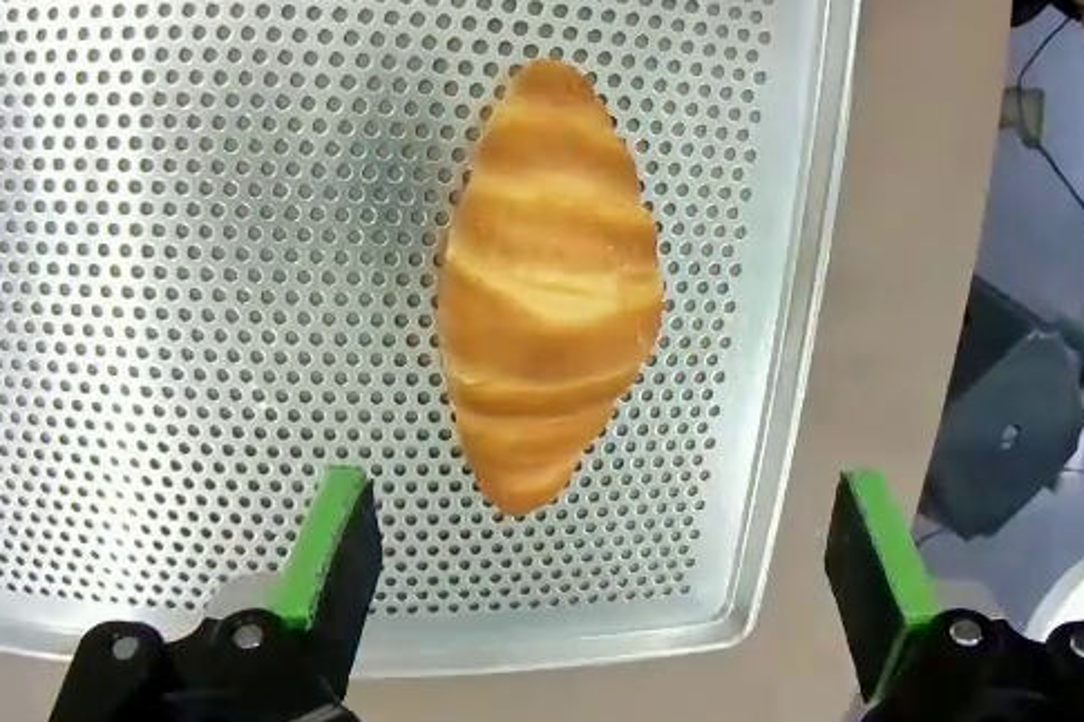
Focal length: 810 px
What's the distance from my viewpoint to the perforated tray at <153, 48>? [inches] around 8.7 inches
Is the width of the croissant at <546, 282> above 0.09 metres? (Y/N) N
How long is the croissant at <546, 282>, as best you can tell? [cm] around 14.1 centimetres
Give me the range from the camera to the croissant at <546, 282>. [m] around 0.222 metres
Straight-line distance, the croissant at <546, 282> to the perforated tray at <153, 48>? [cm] around 14.4 centimetres
